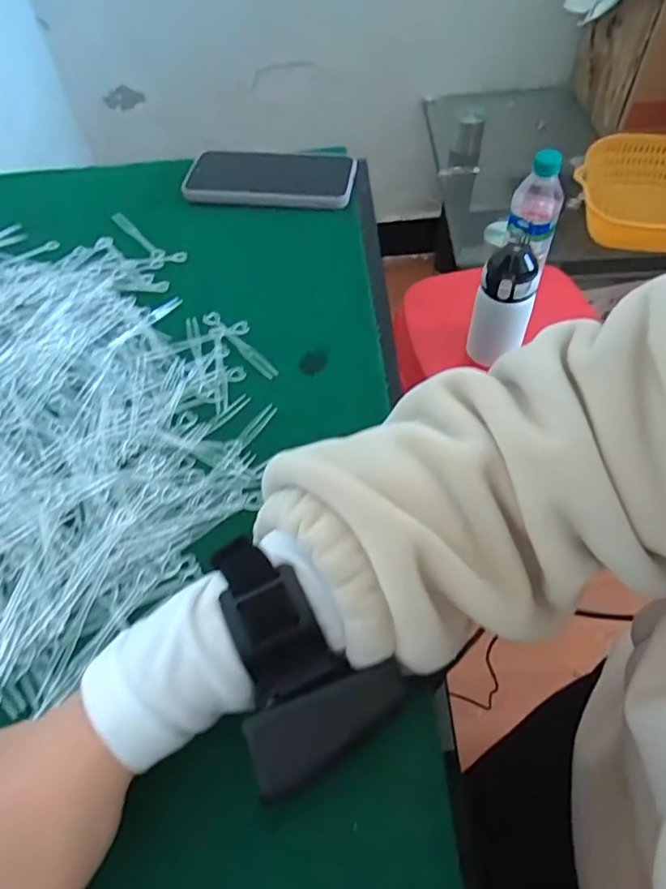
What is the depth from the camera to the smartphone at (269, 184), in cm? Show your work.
Edge pixels: (185, 175), (353, 184)
Real size across the view ≈ 16.2 cm
Size in the image = sqrt((353 - 185)^2 + (184 - 175)^2) = 168 px
Focal length ≈ 550 px
Distance from the camera = focal length * real size / size in the image = 550 * 16.2 / 168 = 53.0 cm
